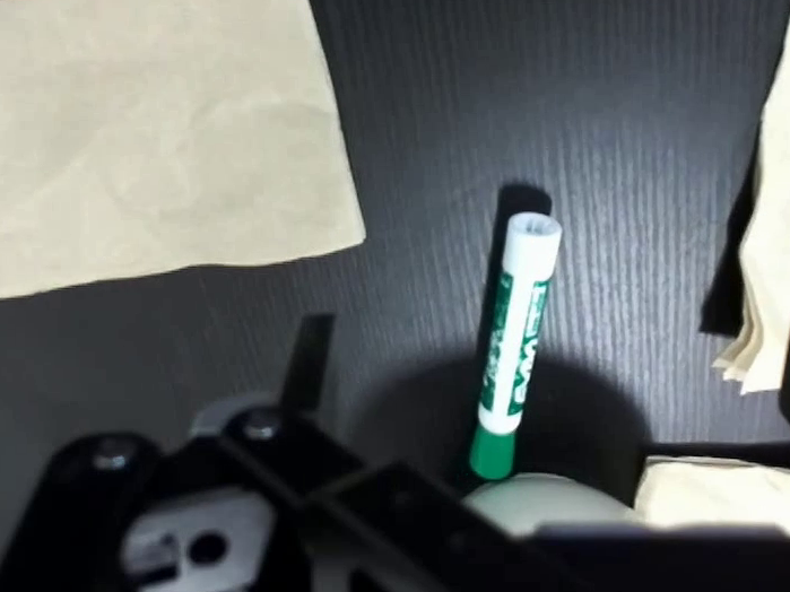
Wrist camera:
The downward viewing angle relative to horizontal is 55°.
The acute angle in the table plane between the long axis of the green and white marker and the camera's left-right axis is 85°.
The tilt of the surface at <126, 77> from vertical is 89°.
